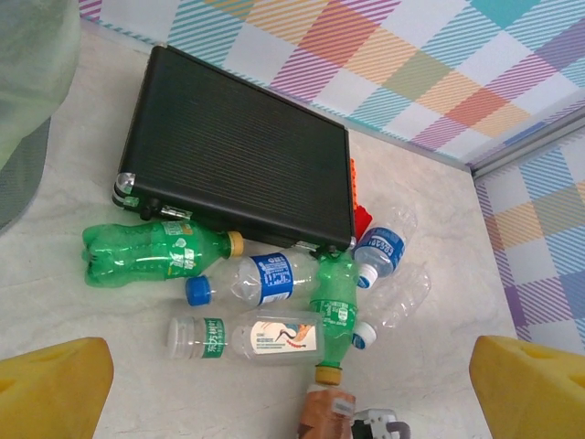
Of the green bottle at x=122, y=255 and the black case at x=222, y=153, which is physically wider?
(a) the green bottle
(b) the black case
(b)
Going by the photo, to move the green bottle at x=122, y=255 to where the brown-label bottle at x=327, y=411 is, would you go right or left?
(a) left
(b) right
(b)
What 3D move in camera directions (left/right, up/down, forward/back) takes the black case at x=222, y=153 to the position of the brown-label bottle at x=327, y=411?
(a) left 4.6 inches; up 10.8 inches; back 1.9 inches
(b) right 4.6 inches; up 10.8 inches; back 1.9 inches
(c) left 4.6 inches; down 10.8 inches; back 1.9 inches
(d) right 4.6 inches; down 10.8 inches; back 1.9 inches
(d)
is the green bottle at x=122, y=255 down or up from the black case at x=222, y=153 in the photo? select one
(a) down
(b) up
(a)
